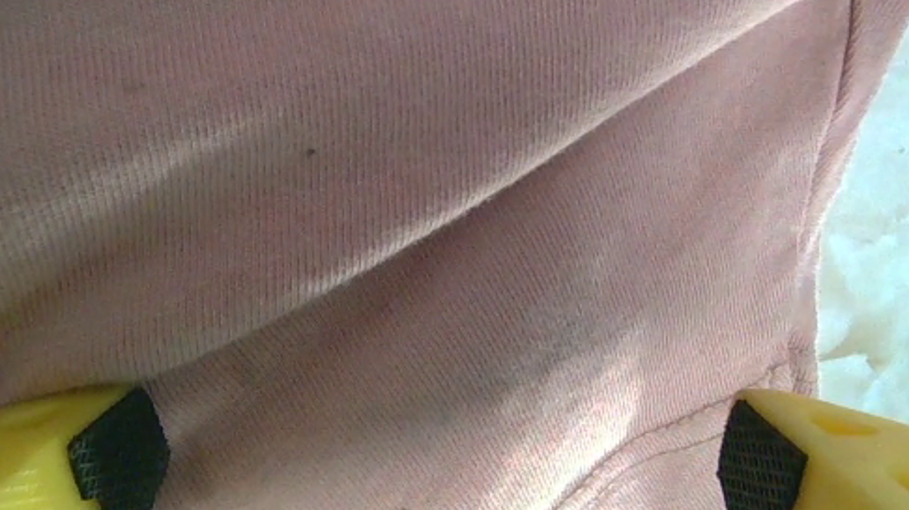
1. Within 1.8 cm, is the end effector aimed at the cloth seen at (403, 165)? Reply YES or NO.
NO
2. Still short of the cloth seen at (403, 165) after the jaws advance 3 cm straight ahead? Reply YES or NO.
NO
